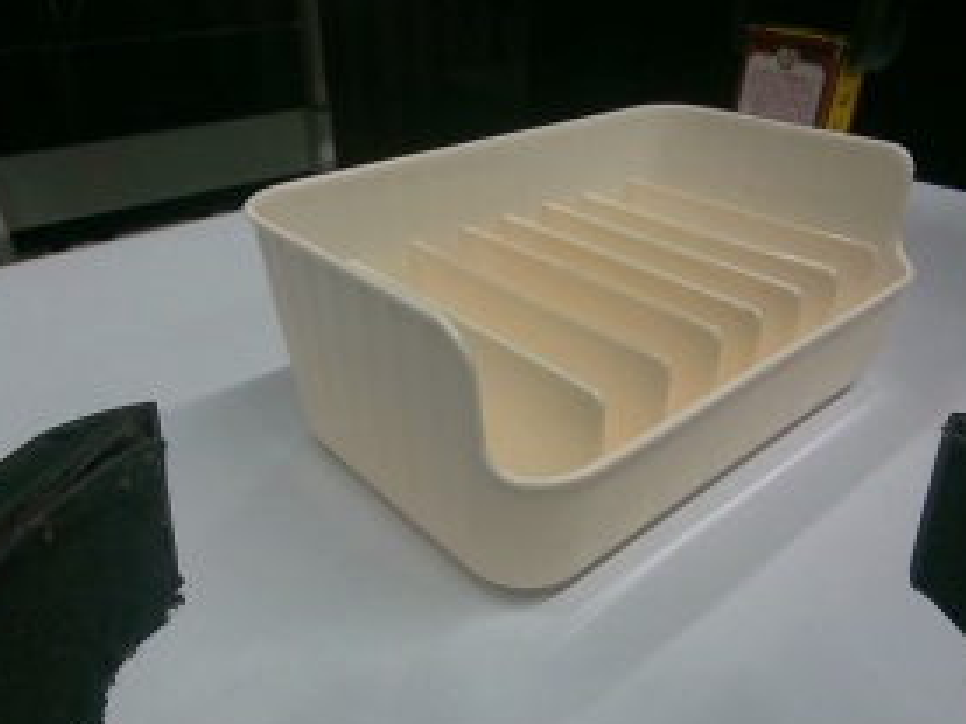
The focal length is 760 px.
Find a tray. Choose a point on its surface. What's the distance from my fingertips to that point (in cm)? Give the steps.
Where the fingertips would meet: pixel (537, 460), depth ≈ 11.4 cm
Tray: pixel (582, 295), depth ≈ 26.9 cm
Ahead = object depth - fingertip depth = 26.9 - 11.4 = 15.5 cm
Right of the fingertips ≈ 2.9 cm
Down from the fingertips ≈ -4.8 cm
Straight-line distance = √(ahead² + right² + down²) = √(15.5² + 2.9² + (-4.8)²) = 16.5 cm
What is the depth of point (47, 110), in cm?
152.1
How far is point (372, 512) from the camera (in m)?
0.260
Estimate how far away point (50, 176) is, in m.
1.574
